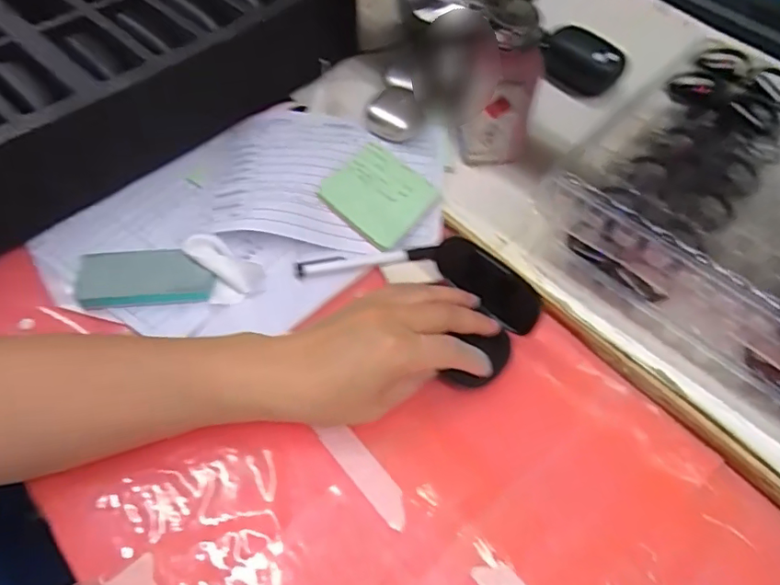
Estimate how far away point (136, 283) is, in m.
0.378
